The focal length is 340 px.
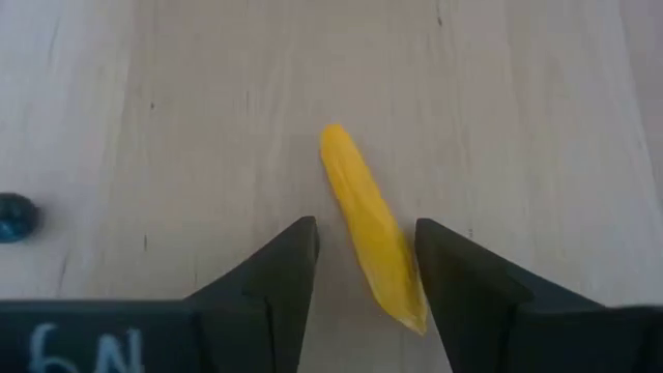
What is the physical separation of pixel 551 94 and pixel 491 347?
0.318 feet

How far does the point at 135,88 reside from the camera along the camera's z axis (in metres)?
0.111

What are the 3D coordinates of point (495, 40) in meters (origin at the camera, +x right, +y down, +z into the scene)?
(0.061, -0.053, 0.123)

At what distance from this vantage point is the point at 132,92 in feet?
0.361

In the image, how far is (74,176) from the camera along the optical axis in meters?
0.103

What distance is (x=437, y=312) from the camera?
3.53 inches

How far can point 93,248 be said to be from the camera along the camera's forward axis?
97 millimetres

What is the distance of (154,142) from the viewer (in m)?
0.106

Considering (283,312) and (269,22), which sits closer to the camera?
(283,312)

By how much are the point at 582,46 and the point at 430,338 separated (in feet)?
0.396

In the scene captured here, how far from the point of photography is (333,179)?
10.3cm

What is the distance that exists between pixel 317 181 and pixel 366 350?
0.170 feet

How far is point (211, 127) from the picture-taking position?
10.8 cm

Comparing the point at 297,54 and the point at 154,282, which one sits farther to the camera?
the point at 297,54

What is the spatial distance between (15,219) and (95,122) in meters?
0.036

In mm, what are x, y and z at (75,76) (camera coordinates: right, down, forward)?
(-85, -36, 110)

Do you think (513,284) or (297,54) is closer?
(513,284)

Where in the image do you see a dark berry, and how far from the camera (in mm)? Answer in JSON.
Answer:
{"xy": [16, 219], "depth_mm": 95}
